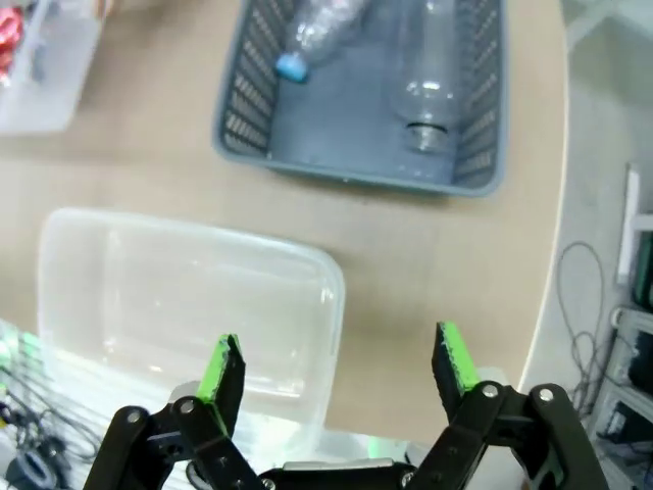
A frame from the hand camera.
<question>Estimate the distance between the camera and point column 496, row 412. In cm, please.</question>
<answer>8.8</answer>
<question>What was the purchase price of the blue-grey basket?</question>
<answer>The photo cannot show this.</answer>
<question>Find the distance between point column 565, row 282 and the camera. In cm, please.</question>
<answer>110.3</answer>
<question>Is the bottles located at column 433, row 70 more than 17 cm from where the picture was taken?</question>
<answer>yes</answer>
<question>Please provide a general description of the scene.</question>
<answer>The view looks down on a light wood-toned tabletop holding a translucent plastic container and a blue-grey basket with clear plastic bottles inside. Black gripper fingers with bright green tips extend from the bottom edge, and part of another container with something red in it appears at the upper left. Cables are visible at the lower left and on the pale floor to the right.</answer>
